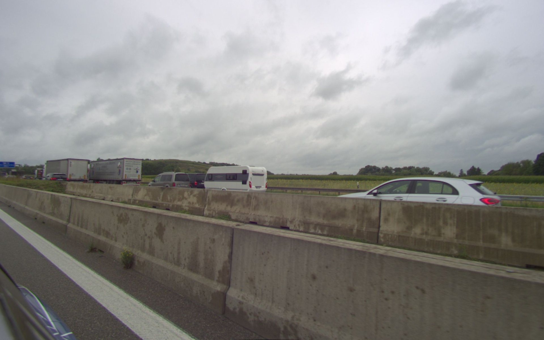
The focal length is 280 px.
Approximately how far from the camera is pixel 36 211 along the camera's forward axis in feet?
30.7

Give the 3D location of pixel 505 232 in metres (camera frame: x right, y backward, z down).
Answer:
(3.79, -4.51, 0.98)

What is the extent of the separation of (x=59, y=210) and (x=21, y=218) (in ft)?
13.2

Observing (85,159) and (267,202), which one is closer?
(267,202)

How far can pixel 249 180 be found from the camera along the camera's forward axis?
903 inches

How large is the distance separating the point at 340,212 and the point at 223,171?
1950cm

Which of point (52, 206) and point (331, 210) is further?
point (52, 206)

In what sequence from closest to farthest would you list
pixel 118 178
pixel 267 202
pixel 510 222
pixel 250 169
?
1. pixel 510 222
2. pixel 267 202
3. pixel 250 169
4. pixel 118 178

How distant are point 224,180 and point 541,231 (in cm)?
2216

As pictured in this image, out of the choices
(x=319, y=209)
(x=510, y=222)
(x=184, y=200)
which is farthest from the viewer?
(x=184, y=200)

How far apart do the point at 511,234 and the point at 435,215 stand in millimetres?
1079

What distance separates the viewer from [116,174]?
3961 centimetres

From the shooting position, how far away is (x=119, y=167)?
128 feet

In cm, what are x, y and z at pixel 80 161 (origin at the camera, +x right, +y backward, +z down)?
(-2687, -4057, -101)

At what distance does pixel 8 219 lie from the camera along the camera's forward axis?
9754 mm

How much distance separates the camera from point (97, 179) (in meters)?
45.1

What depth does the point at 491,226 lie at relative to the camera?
4642 mm

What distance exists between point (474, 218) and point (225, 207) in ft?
21.3

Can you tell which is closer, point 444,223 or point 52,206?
point 444,223

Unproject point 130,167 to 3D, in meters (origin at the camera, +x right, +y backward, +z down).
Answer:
(-18.60, -38.36, -0.24)

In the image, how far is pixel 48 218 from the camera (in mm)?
8130

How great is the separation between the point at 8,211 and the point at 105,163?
111 ft

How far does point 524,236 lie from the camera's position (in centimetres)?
435
